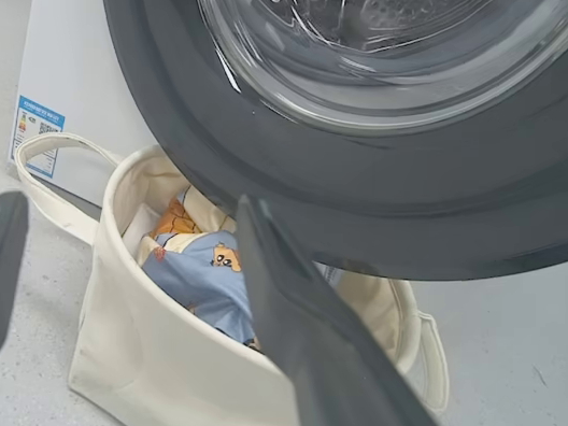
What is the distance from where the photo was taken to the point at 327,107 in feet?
1.650

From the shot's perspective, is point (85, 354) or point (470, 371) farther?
point (470, 371)

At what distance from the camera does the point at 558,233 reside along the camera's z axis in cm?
35.9

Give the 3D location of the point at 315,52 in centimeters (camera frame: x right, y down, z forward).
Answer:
(3.2, -16.1, 54.0)

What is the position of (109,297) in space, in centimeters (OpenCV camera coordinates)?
(-15.2, 7.7, 45.7)

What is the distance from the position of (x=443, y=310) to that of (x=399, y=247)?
20.25 inches

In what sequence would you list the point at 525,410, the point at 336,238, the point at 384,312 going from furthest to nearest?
the point at 525,410 → the point at 384,312 → the point at 336,238

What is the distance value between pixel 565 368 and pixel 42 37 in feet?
2.943

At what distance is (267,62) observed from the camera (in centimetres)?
53.2

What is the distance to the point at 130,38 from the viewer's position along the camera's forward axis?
0.491 metres

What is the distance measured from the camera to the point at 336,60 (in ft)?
1.784

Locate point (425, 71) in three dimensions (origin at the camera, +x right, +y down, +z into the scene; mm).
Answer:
(129, -132, 525)

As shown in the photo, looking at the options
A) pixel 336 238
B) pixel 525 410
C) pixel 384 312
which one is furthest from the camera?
pixel 525 410

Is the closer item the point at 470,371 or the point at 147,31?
the point at 147,31

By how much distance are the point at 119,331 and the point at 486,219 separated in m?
0.308

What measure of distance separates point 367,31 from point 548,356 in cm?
64.6

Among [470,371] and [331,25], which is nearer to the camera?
[331,25]

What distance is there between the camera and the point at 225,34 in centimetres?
51.3

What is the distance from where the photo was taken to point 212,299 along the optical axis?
451 mm

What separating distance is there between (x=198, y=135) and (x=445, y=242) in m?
0.231

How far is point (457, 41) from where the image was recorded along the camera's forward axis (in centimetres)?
51.5

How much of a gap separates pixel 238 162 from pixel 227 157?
1.1cm

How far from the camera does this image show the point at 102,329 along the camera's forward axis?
1.580 ft
